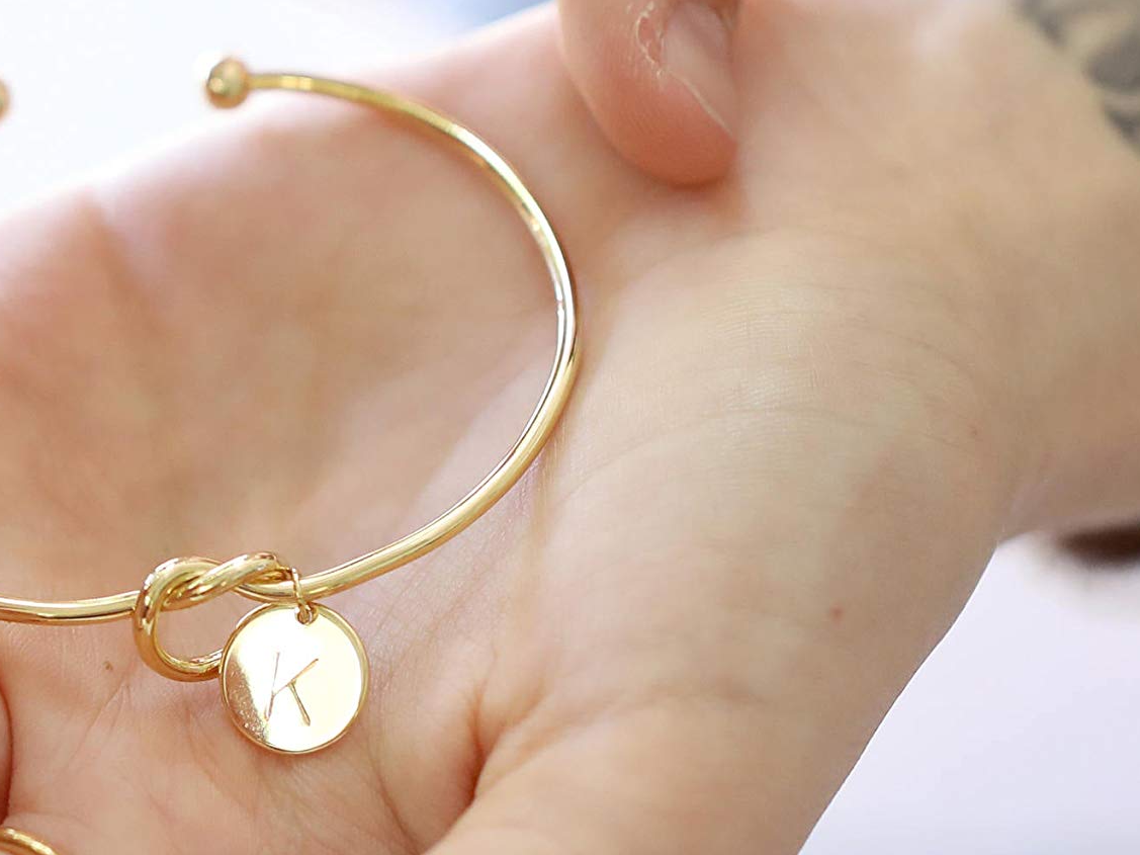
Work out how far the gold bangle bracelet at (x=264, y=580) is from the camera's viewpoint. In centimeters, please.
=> 31.9cm
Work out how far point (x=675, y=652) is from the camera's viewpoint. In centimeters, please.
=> 29.0cm
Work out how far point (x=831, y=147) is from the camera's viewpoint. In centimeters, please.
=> 34.1cm
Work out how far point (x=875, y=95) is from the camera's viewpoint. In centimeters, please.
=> 34.9cm
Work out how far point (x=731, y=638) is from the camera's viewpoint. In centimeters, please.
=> 29.1cm
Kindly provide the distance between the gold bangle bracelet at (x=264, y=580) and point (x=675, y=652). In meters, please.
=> 0.040m
